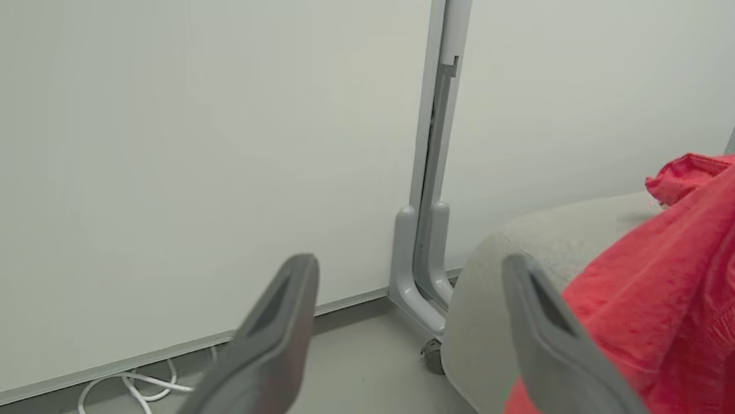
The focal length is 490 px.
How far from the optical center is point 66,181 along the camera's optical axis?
0.603 meters

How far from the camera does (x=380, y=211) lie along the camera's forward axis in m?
0.849

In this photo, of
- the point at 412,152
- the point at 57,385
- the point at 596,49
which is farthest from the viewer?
the point at 596,49

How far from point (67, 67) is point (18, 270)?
0.818 ft

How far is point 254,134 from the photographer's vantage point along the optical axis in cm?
69.1

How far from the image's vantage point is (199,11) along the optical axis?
603 millimetres

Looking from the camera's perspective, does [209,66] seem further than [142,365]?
No

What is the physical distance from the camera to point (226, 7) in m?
0.614

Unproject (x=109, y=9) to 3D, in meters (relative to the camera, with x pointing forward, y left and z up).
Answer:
(0.560, 0.274, 0.211)

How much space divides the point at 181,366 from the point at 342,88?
51.5 cm

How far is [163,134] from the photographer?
2.084 ft

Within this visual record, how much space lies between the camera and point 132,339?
717 millimetres

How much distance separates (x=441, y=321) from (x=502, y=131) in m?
0.376

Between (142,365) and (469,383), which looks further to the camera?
(142,365)

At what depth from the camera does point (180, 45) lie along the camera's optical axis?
1.986 feet

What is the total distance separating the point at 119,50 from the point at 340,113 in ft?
0.943

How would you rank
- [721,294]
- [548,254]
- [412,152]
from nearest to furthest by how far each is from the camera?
[721,294] → [548,254] → [412,152]

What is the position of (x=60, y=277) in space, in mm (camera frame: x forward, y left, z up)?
(640, 379, -89)

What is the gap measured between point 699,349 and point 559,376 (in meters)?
0.175

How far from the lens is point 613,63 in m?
0.978

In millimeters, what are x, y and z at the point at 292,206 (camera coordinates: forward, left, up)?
(761, 111, 1)

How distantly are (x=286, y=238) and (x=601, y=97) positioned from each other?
28.39 inches

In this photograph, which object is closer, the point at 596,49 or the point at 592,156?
the point at 596,49
